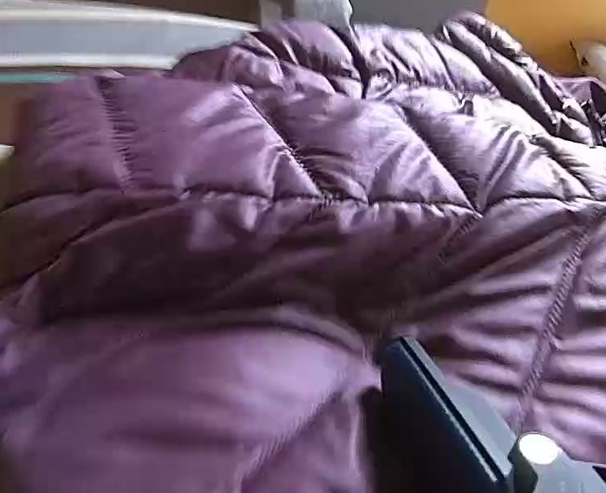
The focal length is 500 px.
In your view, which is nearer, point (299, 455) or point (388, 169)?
point (299, 455)

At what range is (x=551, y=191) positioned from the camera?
5.62 inches

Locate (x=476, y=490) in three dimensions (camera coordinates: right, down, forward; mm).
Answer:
(33, 42, 78)

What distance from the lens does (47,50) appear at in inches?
9.32

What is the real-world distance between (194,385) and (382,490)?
0.045 meters

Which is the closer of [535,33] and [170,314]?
[170,314]

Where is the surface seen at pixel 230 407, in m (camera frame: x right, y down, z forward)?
(-0.013, 0.032, 0.097)

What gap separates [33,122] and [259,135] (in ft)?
0.234

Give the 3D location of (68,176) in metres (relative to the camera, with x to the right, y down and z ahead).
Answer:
(-0.060, -0.018, 0.120)

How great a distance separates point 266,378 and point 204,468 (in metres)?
0.024

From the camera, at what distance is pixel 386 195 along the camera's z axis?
5.21 inches

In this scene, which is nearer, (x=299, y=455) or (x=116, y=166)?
(x=299, y=455)

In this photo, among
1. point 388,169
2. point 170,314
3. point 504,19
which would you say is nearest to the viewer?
point 170,314

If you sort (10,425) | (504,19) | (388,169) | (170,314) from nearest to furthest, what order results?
1. (10,425)
2. (170,314)
3. (388,169)
4. (504,19)

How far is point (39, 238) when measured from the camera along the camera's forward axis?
0.112m

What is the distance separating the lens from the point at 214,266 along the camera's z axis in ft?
0.379

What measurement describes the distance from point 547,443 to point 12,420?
4.08 inches

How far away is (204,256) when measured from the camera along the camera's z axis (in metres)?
0.115

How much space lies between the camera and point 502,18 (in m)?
0.826

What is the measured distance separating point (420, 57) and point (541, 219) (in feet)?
0.405

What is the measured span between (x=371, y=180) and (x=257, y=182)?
0.104 feet

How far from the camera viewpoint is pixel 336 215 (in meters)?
0.122

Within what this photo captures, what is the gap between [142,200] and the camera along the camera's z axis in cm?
11.6
